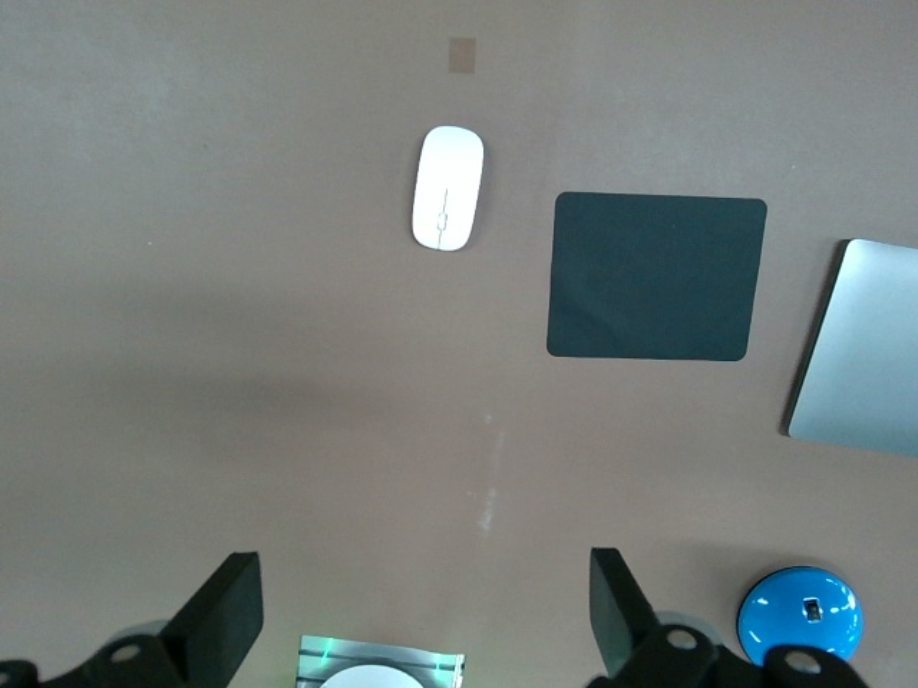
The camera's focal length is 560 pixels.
> How far forward is the mouse, measured from the fingertips along where the gripper points?
A) 230 millimetres
B) 366 millimetres
C) 584 millimetres
B
> The mouse: does the gripper go up or down in its camera picture to point straight at it?
A) up
B) down
A
